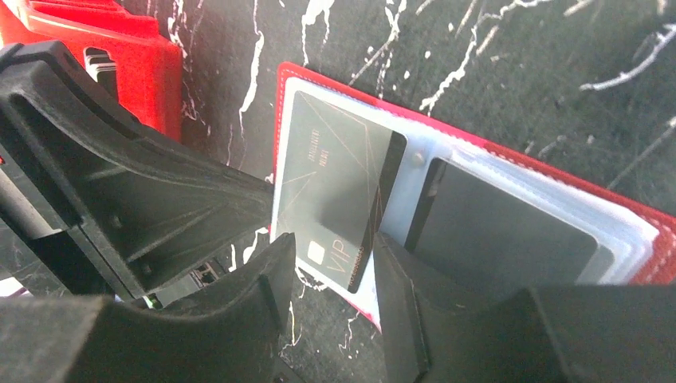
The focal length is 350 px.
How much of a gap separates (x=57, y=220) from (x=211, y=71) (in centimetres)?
13.7

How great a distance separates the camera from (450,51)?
115 millimetres

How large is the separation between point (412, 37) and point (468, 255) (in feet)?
0.260

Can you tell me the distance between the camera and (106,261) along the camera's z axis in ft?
0.444

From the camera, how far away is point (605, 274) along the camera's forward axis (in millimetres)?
93

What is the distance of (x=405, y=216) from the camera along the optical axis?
0.134 m

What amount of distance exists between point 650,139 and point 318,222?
122 mm

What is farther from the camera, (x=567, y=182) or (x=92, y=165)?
(x=92, y=165)

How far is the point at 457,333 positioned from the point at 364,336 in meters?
0.146

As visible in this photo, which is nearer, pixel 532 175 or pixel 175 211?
pixel 532 175

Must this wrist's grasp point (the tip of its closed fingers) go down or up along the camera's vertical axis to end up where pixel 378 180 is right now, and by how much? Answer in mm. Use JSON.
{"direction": "up", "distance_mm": 25}

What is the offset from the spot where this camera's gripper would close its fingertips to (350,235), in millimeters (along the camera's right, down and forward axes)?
(7, -1, 8)

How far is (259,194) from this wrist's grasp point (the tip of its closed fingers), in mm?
49

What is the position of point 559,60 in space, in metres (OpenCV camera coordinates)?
(0.062, -0.038, 0.095)

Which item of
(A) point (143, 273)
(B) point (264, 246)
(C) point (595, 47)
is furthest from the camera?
(B) point (264, 246)

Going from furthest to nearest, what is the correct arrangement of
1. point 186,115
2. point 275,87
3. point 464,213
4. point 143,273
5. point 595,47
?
point 186,115
point 275,87
point 143,273
point 464,213
point 595,47

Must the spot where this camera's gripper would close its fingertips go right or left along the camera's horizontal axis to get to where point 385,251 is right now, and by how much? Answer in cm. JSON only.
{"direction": "right", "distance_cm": 1.7}

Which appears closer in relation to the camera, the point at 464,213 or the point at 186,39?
the point at 464,213

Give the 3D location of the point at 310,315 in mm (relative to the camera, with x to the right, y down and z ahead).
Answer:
(-17, 74, 214)

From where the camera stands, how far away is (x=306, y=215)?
0.170 m

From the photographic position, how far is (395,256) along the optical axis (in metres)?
0.109

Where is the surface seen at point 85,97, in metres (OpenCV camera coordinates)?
(-0.097, -0.037, 0.131)

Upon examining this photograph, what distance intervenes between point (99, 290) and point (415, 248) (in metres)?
0.129

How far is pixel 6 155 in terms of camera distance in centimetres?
10.0

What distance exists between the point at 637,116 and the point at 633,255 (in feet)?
0.119

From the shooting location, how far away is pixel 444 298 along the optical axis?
2.98 inches

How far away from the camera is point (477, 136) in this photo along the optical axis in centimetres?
11.6
